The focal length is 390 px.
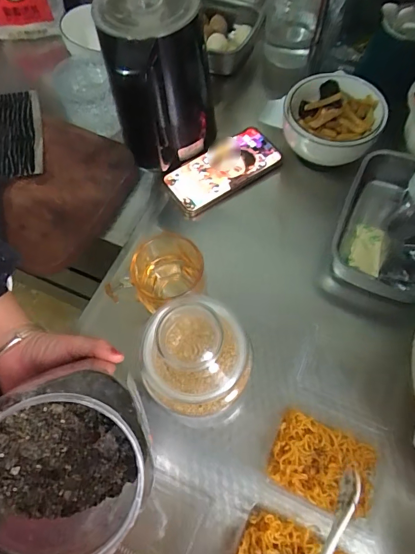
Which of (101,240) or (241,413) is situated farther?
(101,240)

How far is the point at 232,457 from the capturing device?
1.294 ft

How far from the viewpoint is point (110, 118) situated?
0.56 metres

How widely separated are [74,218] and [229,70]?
1.142ft

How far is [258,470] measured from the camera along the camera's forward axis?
1.262 ft

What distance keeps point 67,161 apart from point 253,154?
0.26m

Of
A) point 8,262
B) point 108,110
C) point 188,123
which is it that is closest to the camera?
point 8,262

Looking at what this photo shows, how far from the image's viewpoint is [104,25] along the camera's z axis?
40.8cm

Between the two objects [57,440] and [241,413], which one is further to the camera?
[241,413]

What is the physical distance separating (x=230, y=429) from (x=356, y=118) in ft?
1.35

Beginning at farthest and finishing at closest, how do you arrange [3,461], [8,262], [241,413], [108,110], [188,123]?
[188,123], [108,110], [241,413], [8,262], [3,461]

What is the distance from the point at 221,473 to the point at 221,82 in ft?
1.91

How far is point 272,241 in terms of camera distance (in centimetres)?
104.7

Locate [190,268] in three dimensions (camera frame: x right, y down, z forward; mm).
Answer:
(-21, -10, 463)

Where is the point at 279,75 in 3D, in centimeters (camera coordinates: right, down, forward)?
(11.9, -33.4, 64.4)

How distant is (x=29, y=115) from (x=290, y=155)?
38.8cm

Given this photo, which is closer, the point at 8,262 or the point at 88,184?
the point at 8,262

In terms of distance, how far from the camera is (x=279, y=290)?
1.09 meters

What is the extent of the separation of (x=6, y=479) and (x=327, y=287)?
1.284 ft

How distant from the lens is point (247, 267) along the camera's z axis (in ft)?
3.59

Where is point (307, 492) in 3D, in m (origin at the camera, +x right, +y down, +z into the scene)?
(0.091, 0.196, 0.354)

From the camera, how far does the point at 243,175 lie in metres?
0.53

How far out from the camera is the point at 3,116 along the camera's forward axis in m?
0.57
